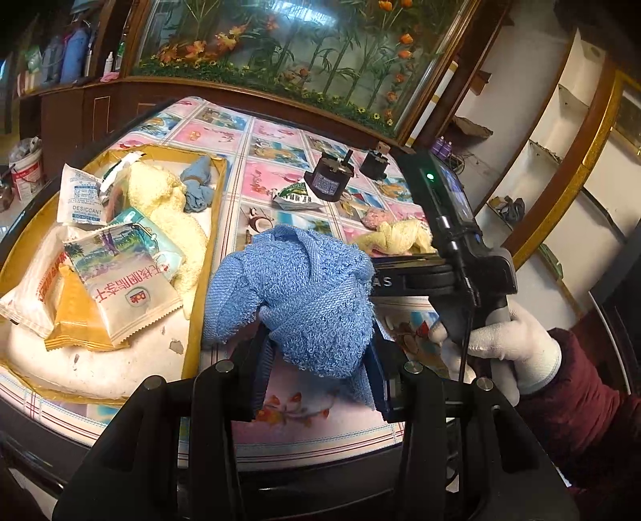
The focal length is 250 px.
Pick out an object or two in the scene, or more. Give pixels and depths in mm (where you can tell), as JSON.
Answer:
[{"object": "yellow-edged box", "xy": [208, 249], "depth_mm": 168}, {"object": "yellow towel", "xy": [168, 209], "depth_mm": 195}, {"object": "small blue cloth", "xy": [198, 182], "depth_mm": 250}, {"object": "crumpled blue towel", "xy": [305, 293], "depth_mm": 92}, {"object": "glass mural", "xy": [305, 52]}]

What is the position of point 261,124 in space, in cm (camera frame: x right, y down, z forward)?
(-15.3, -37.1, 58.2)

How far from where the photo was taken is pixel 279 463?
12.2 cm

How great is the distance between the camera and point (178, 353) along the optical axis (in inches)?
5.73

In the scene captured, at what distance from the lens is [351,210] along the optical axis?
0.410m

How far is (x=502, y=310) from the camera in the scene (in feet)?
0.442

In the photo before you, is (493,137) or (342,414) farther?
(493,137)

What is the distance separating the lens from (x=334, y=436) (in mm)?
150

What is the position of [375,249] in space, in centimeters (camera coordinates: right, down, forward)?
(8.2, -1.9, 34.3)

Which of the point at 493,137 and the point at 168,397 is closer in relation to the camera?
the point at 168,397

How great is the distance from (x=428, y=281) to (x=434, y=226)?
0.036 meters

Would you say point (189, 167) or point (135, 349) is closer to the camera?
point (135, 349)

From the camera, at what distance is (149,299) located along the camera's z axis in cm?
14.1

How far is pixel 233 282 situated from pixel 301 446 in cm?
12.7

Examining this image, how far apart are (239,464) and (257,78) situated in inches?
60.09

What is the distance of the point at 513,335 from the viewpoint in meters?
0.128

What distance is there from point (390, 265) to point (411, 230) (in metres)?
0.216

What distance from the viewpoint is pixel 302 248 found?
10.5cm
